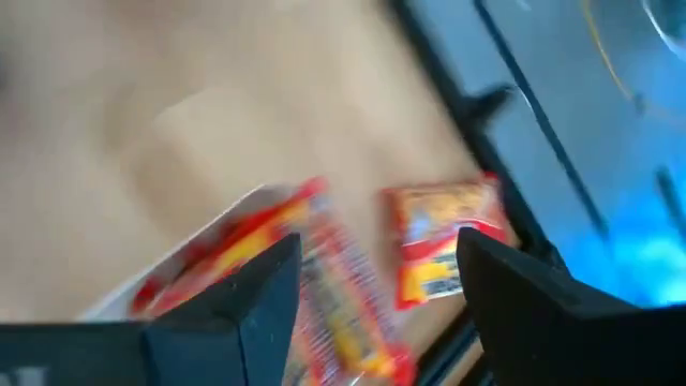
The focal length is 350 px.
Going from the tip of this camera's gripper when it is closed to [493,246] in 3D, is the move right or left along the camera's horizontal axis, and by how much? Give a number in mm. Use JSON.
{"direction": "right", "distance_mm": 30}

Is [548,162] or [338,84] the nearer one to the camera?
[338,84]

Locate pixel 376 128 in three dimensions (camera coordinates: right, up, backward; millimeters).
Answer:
(33, 61, -330)

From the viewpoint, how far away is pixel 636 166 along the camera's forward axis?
1.687 ft

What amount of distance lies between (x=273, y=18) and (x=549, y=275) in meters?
0.294

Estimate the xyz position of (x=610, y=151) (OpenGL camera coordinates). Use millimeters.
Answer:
(381, 59, -489)

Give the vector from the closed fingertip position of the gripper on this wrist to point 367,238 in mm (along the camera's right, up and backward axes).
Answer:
(12, -23, -210)

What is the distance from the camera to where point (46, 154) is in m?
0.226

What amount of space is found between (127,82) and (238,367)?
0.258 m

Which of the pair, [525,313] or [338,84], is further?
[338,84]

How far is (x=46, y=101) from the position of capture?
0.227 metres

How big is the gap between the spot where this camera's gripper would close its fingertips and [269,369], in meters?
0.048

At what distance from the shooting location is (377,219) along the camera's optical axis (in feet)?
1.066

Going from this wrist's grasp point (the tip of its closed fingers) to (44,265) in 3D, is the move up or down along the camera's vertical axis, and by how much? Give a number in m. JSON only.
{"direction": "down", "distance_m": 0.028}

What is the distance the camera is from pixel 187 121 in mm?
263

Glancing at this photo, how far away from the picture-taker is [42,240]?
223mm

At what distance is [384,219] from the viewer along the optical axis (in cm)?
32.8

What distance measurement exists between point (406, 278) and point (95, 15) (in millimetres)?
314

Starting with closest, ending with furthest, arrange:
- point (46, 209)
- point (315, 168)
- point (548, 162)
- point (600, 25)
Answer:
point (46, 209)
point (315, 168)
point (548, 162)
point (600, 25)

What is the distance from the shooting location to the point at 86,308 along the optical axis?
0.230 metres

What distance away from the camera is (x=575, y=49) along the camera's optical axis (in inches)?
18.43

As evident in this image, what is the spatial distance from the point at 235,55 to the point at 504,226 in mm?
307

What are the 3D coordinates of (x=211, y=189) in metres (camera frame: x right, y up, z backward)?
(-0.100, 0.003, -0.267)

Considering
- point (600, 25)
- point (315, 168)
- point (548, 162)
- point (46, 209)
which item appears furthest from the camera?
point (600, 25)

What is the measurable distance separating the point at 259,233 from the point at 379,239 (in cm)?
13.9

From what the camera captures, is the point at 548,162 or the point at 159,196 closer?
the point at 159,196

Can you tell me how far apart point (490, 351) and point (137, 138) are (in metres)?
0.257
